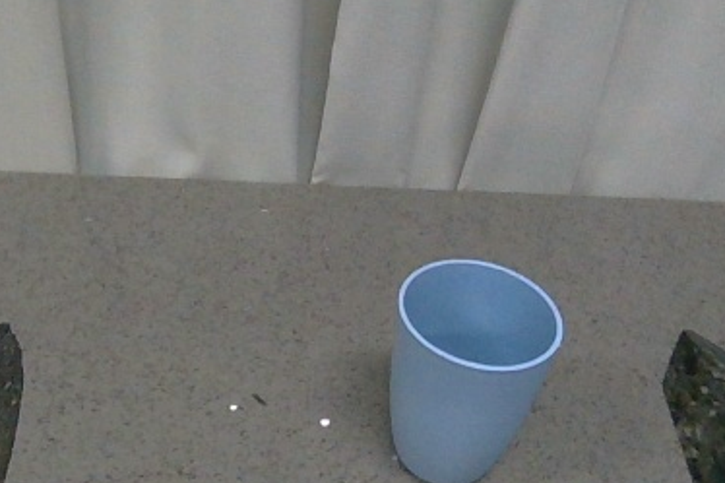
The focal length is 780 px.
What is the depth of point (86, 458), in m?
0.412
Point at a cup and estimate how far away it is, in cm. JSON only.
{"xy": [481, 330], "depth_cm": 42.0}
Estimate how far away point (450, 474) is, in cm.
39.6
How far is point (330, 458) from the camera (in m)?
0.421
